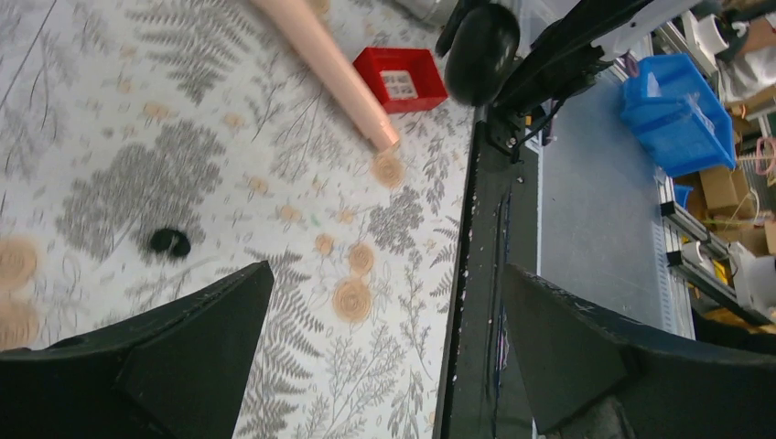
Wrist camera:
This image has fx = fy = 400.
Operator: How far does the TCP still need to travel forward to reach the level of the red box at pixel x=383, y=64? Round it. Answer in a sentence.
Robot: Counting only the direction the gripper points, the red box at pixel x=383, y=64 is ahead of the jaw tips by 0.35 meters.
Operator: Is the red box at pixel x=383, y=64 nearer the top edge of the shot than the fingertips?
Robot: Yes.
